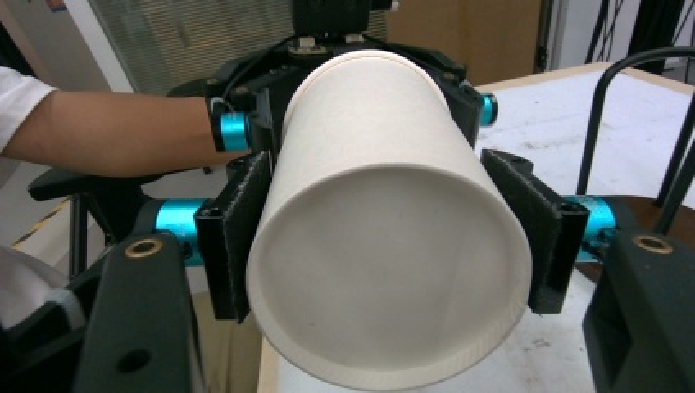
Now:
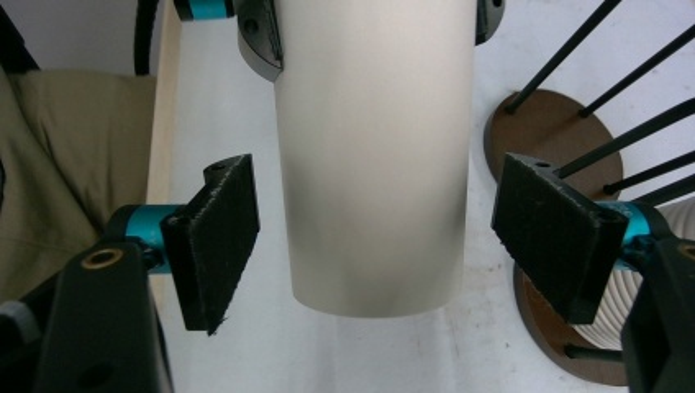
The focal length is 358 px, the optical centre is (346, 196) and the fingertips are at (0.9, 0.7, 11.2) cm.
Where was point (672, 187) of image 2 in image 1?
out of view
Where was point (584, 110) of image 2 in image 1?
[657, 201]
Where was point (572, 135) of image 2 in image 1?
[661, 222]
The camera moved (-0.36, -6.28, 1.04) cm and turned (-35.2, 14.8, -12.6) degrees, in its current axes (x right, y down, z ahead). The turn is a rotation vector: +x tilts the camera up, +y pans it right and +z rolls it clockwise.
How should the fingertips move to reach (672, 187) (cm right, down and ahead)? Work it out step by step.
Match in image 1: out of view, so can't triangulate
Estimated depth ≈ 14.8 cm
Right of the camera = (x − centre x) × depth ÷ focal length = (672 − 346) × 14.8 ÷ 358 = 13.5 cm
Down from the camera = (y − centre y) × depth ÷ focal length = (187 − 196) × 14.8 ÷ 358 = -0.4 cm
Offset = (right, down, depth) − fingertips = (13.5, -0.4, 14.8) − (0.9, 0.7, 11.2) = (12.6, -1.1, 3.6) cm
Is that point where the fingertips would close? no
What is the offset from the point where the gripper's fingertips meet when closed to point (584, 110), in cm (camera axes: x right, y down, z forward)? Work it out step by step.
Match in image 1: (657, 201)
Lens distortion: small
With the camera's turn undone = (657, 201) rotated by (35.2, -14.8, 12.6) degrees = (564, 36)
Shift in y = 36 − 110 = -74 px
Pixels from centre = 36 − 196 = -160 px
Depth = (focal length × move down − pixels from centre × move ahead) ÷ shift = (358 × (-6.28) − (-160) × 1.04) ÷ (-74) = (-2248.24 − (-166.4)) ÷ (-74) = -2081.84 ÷ (-74) = 28.1 cm
Right of the camera ≈ 18.9 cm
Down from the camera ≈ -6.8 cm
Offset = (right, down, depth) − fingertips = (18.9, -6.8, 28.1) − (0.9, 0.7, 11.2) = (18.0, -7.5, 16.9) cm
Is that point where the fingertips would close? no
